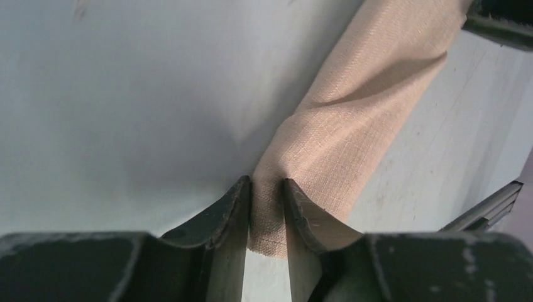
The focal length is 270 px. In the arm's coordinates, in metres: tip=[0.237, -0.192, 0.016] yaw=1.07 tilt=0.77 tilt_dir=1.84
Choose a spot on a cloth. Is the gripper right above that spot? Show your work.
Cloth: at (330, 143)
Going straight down, the gripper lands at: (265, 184)
Offset right in the image ≈ 0.040 m
Offset up in the image ≈ 0.018 m
Image right, in the arm's axes = (cos(yaw), sin(yaw)) = (cos(1.07), sin(1.07)) = (0.480, 0.877)
Image up, in the arm's axes = (-sin(yaw), cos(yaw)) = (-0.877, 0.480)
Move = offset right * image right + offset up * image up = 0.040 * (0.480, 0.877) + 0.018 * (-0.877, 0.480) = (0.003, 0.044) m
Goal = tip + move = (0.237, -0.192) + (0.003, 0.044) = (0.240, -0.148) m
Length of the move = sqrt(0.003^2 + 0.044^2) = 0.044 m
Lined up (within 0.02 m)? 0.044 >= 0.02, so no
